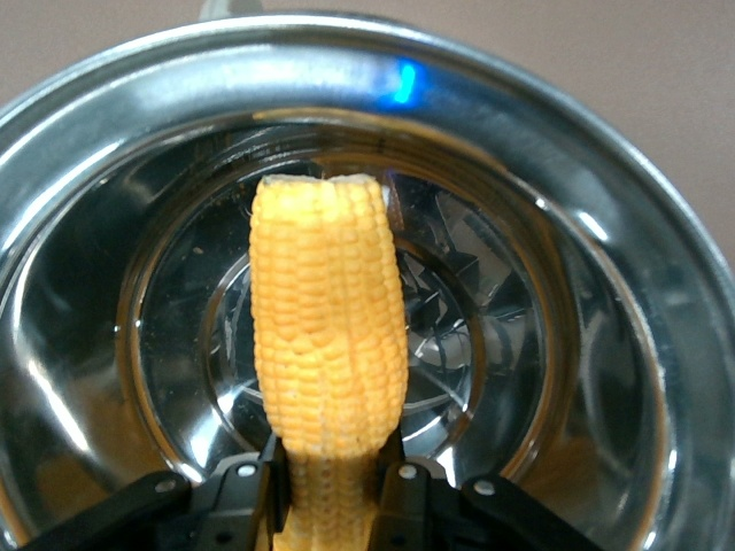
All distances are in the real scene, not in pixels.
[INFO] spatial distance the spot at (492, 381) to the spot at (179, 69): 18 cm
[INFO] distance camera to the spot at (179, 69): 11 cm
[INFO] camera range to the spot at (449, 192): 18 cm
